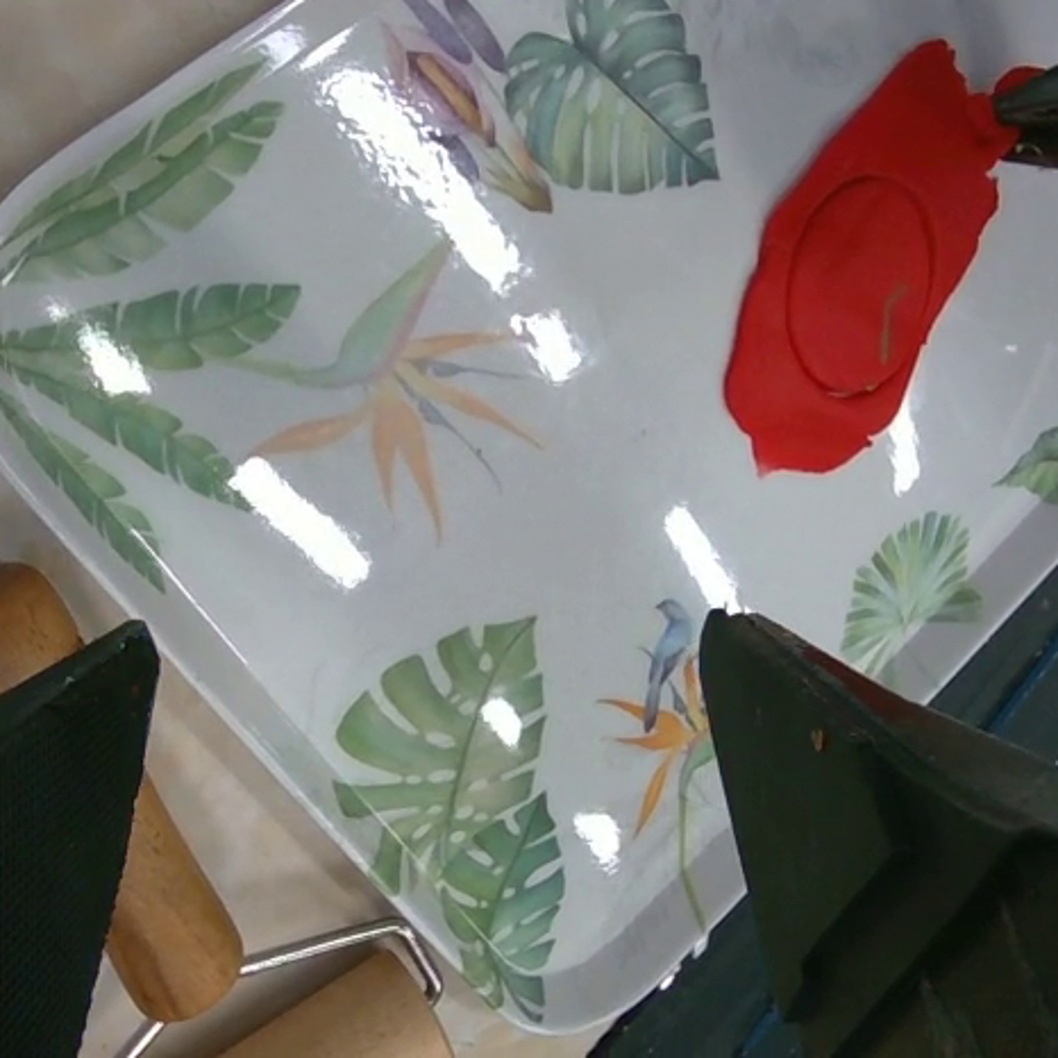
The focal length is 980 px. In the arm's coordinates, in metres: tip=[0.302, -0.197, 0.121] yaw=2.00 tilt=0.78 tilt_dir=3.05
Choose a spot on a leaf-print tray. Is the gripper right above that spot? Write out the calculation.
Leaf-print tray: at (346, 309)
Spot straight below the gripper: (258, 511)
Gap right in the image: about 0.022 m
Gap up in the image: about 0.049 m
Image right, in the arm's axes = (cos(yaw), sin(yaw)) = (cos(2.00), sin(2.00)) = (-0.416, 0.909)
Image up, in the arm's axes = (-sin(yaw), cos(yaw)) = (-0.909, -0.416)
Move = gap right * image right + gap up * image up = 0.022 * (-0.416, 0.909) + 0.049 * (-0.909, -0.416) = (-0.054, 0.000) m
New position = tip + move = (0.302, -0.197) + (-0.054, 0.000) = (0.248, -0.197) m
Distance to move = sqrt((-0.054)^2 + 0.000^2) = 0.054 m
Lined up (within 0.02 m)? 0.054 >= 0.02, so no
